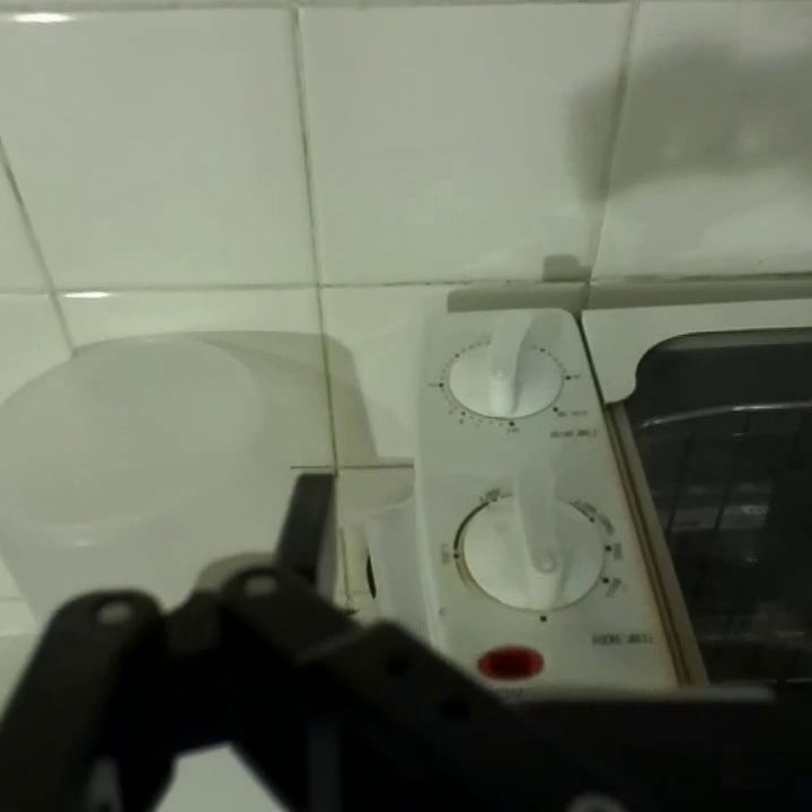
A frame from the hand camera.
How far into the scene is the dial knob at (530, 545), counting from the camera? about 226 millimeters
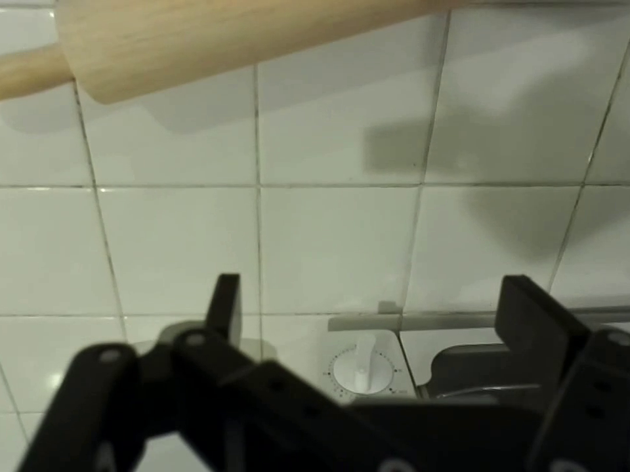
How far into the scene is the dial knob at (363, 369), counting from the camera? about 309 millimeters
